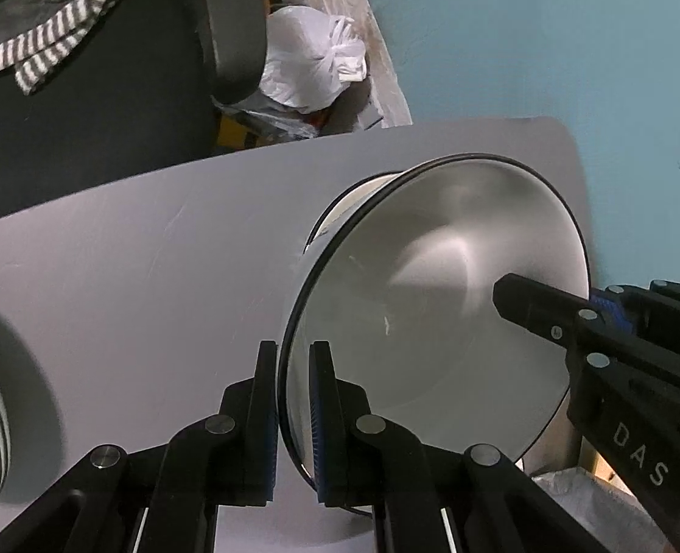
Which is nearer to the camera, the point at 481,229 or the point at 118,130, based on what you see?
the point at 481,229

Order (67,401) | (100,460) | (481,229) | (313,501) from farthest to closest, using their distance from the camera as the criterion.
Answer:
(313,501) > (67,401) > (481,229) > (100,460)

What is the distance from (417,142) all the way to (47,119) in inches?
16.94

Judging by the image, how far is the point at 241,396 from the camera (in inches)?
3.62

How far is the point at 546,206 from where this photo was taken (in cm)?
10.9

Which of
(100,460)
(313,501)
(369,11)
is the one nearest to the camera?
(100,460)

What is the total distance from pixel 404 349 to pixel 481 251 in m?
0.050

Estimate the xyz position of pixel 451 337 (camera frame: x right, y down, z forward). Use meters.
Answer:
(0.047, 0.026, 0.153)

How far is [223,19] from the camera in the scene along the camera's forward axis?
0.242 metres

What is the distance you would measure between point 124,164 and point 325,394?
40.1 cm

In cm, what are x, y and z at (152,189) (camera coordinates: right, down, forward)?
(-10.5, -4.9, 18.9)

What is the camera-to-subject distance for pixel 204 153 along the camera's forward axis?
0.412 m

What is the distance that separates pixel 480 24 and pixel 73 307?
46.6cm

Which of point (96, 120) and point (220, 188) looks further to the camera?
point (96, 120)

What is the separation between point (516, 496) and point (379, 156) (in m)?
0.208

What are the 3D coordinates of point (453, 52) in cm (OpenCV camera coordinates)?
(15.2, -27.6, 39.8)

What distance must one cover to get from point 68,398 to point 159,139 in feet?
1.028

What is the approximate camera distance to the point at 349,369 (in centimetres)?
14.5

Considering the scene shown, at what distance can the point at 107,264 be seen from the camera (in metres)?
0.184

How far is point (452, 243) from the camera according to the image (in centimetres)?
14.2

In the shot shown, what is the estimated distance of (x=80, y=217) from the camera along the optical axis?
0.577ft

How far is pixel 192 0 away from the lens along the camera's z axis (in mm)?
352

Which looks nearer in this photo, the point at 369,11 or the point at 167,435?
the point at 167,435
